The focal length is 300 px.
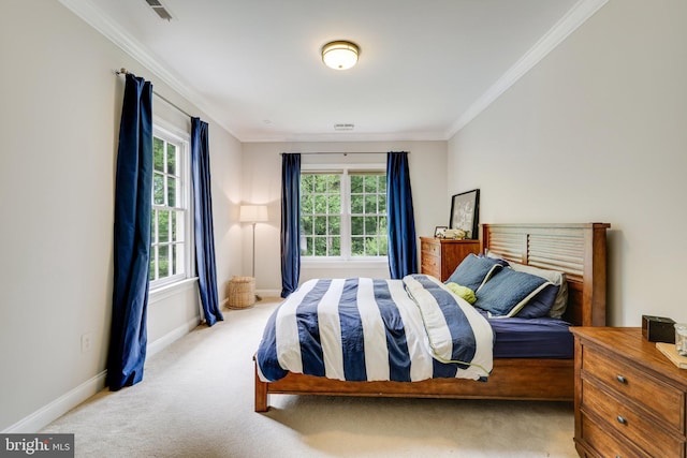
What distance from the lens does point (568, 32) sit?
219cm

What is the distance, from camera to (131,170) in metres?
2.37

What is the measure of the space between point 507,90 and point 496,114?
0.93 ft

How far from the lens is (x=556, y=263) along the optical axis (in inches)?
91.3

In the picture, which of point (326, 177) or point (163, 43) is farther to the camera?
point (326, 177)

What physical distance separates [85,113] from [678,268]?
3629 millimetres

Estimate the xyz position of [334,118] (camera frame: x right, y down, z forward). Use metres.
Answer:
(-0.13, -1.52, 4.18)

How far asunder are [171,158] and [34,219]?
66.7 inches

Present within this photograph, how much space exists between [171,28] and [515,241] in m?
3.42

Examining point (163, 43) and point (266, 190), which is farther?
point (266, 190)

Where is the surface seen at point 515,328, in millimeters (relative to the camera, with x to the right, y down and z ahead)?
(1093, 633, 1923)

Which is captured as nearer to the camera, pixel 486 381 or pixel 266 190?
pixel 486 381

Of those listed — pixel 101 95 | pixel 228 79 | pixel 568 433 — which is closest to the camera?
pixel 568 433

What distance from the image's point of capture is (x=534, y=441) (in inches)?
66.7

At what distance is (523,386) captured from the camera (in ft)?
6.27

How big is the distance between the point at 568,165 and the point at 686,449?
5.82 ft

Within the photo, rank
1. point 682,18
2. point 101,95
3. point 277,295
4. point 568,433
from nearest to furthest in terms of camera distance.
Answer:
point 682,18
point 568,433
point 101,95
point 277,295

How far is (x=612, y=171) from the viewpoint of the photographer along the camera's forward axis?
73.8 inches

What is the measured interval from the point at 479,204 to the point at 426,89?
1.54m

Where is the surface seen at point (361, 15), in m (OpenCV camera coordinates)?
(0.12, -1.49, 2.12)

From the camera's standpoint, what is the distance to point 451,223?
4641 millimetres

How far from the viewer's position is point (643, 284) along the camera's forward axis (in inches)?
66.6

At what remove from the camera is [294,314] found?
2.05 meters
